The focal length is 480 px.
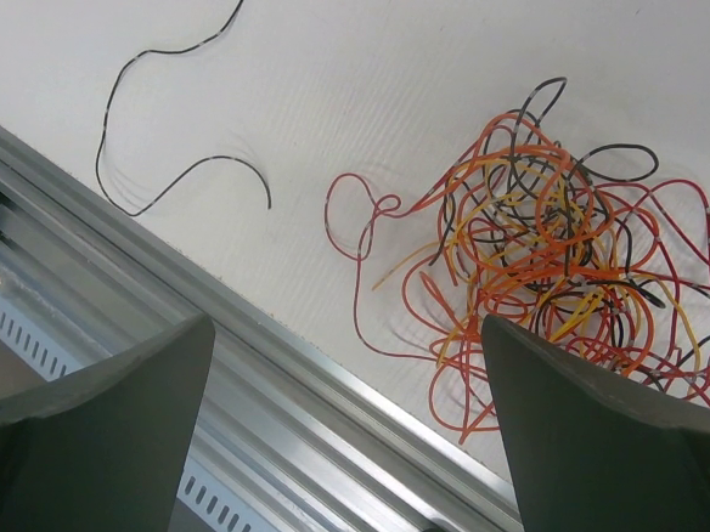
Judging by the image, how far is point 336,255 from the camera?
11.24 inches

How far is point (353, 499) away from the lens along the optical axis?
29.7cm

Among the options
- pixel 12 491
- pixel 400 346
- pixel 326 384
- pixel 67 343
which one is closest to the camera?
pixel 12 491

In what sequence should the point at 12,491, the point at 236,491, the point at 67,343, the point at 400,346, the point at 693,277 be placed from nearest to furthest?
the point at 12,491, the point at 693,277, the point at 400,346, the point at 236,491, the point at 67,343

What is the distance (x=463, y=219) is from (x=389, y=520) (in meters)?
0.190

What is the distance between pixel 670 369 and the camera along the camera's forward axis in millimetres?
228

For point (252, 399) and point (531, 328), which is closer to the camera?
point (531, 328)

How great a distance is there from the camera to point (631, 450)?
0.238 feet

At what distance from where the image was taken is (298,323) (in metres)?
0.300

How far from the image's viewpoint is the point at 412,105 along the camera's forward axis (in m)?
0.260

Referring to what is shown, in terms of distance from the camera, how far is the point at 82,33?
0.340 meters

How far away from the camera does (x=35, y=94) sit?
0.363m

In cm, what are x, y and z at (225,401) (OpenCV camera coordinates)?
(-9.0, 9.4, 32.5)

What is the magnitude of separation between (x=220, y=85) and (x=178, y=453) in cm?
24.8

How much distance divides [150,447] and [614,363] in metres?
0.213

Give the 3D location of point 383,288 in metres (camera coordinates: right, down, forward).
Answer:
(0.016, 0.013, 0.277)

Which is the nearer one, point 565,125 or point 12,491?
point 12,491

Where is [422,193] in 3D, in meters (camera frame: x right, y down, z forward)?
(0.037, -0.040, 0.263)

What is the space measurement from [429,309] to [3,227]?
14.26 inches

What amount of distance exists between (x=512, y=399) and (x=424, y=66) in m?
0.194

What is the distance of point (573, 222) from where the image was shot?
0.668ft

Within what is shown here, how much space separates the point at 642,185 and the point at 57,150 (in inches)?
15.45
